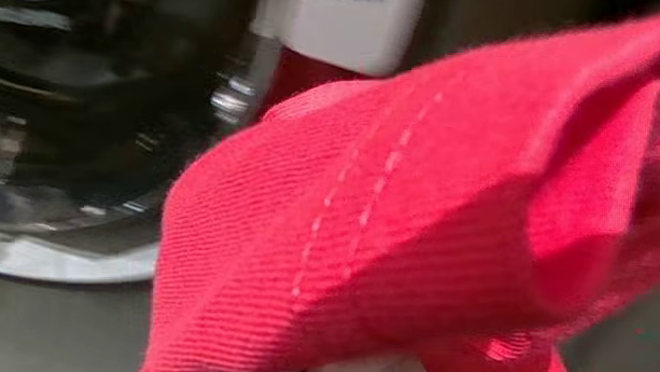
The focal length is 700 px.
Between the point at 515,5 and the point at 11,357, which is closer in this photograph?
the point at 515,5

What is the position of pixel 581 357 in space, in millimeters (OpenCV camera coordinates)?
(156, 109, 462)

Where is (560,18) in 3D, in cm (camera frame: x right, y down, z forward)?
(10.3, -7.6, 34.7)

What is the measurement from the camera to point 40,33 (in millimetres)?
367

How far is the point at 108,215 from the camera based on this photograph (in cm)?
44.3

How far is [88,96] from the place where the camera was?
39.5cm

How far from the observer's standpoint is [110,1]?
0.347 m

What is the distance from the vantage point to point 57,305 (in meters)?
0.537

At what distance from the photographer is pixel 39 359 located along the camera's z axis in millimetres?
604

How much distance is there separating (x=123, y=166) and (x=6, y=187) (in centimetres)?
9.5

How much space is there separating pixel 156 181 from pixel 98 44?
0.092 m

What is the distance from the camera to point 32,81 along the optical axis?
0.392 m

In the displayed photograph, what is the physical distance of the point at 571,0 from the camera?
13.33 inches

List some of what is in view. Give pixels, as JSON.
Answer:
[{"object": "garment", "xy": [459, 202]}]

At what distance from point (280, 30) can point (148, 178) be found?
0.459 ft

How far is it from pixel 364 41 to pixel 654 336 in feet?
0.805
